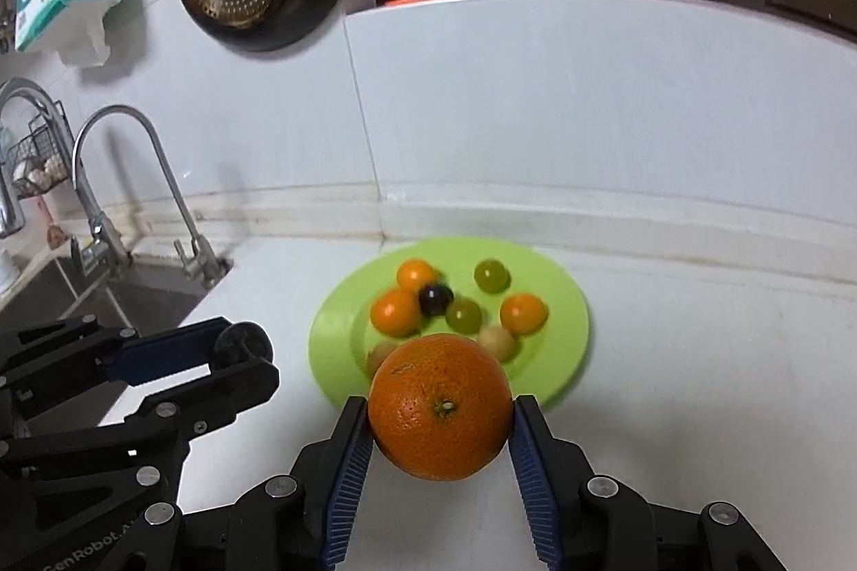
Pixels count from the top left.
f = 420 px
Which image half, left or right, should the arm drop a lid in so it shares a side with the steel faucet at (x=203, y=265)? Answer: left
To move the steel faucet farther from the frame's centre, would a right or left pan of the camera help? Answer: right
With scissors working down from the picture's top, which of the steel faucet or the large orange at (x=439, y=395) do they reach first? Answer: the steel faucet
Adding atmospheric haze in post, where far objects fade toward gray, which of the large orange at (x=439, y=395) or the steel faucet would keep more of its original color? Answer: the large orange
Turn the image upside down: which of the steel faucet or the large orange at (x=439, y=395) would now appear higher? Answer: the large orange
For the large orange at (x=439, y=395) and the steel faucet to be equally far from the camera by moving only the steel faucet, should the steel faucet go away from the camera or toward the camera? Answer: toward the camera
